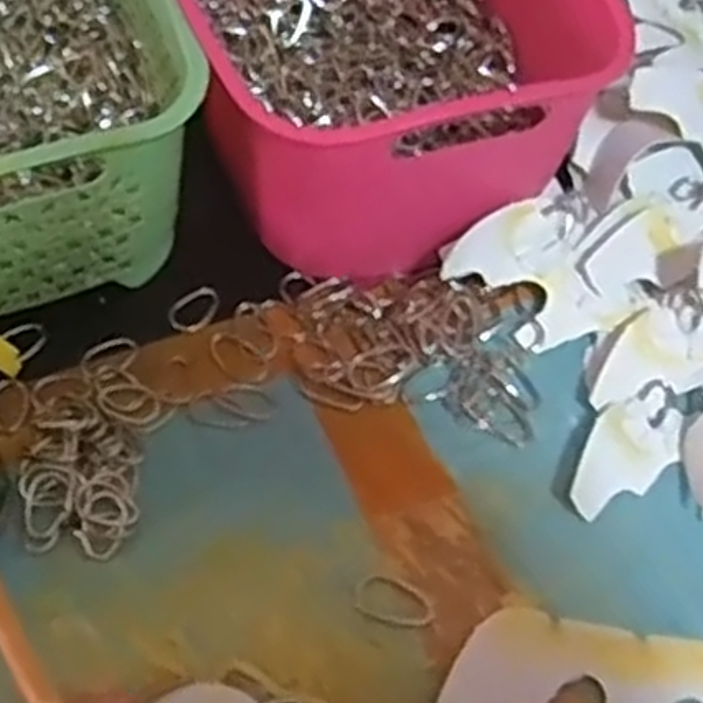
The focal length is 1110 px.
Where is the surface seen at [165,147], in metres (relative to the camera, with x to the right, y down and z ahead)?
(-0.084, -0.093, 0.497)

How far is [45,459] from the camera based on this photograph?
49.0cm

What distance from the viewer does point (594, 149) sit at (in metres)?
0.59

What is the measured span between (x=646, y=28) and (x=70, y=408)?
37.2 centimetres

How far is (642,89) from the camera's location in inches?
22.82

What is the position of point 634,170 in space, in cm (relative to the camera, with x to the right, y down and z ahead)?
(14.7, -9.4, 58.7)

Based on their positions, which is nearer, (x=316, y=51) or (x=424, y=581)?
(x=424, y=581)

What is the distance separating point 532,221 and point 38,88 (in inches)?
10.51

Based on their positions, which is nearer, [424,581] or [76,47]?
[424,581]

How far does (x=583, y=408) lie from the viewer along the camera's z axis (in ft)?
1.76

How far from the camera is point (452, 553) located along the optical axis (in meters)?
0.49

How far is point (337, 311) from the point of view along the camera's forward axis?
1.805 ft

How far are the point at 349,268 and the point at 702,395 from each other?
18.2 cm

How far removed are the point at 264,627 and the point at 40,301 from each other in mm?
190

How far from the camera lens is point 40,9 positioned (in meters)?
0.58

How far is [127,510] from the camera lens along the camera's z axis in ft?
1.58

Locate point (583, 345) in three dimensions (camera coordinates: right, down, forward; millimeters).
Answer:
(115, -3, 562)

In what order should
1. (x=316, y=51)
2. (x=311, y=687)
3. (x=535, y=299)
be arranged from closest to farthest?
1. (x=311, y=687)
2. (x=535, y=299)
3. (x=316, y=51)

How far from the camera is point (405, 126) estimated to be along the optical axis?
469mm

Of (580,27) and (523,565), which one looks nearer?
(523,565)

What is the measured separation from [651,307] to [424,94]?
0.547 ft

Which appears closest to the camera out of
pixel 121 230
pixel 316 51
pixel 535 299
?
pixel 121 230

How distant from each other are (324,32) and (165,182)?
168 mm
